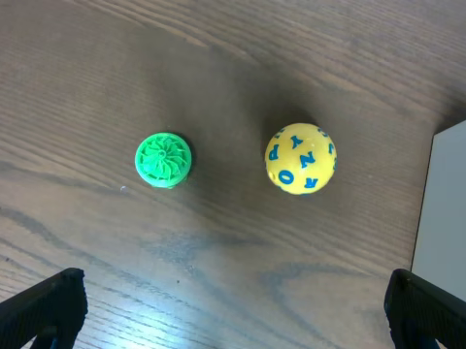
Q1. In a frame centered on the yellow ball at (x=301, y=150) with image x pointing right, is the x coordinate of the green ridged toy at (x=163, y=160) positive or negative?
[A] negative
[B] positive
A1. [A] negative

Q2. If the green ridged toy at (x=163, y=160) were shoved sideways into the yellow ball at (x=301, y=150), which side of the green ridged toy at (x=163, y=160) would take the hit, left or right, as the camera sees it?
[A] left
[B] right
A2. [B] right

